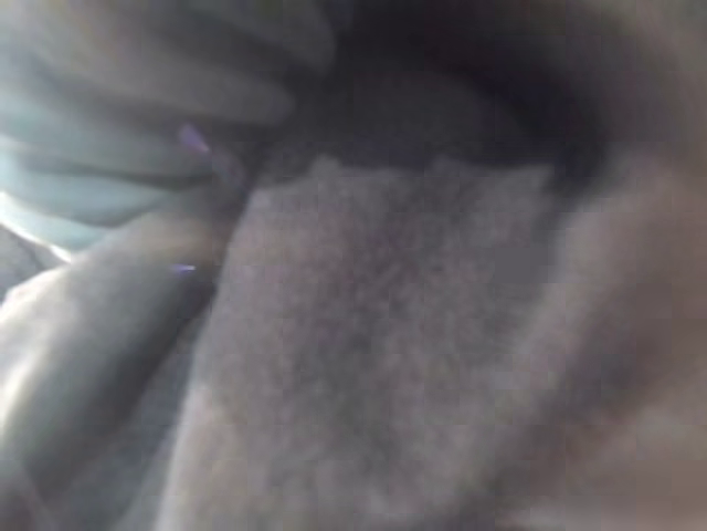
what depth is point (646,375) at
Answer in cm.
7.4 centimeters.
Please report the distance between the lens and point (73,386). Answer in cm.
7.6 centimeters.
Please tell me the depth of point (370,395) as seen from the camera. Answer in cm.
7.3 centimeters.
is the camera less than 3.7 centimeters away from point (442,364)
No.
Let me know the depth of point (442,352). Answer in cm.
7.6 centimeters.
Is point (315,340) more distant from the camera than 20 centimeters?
No.
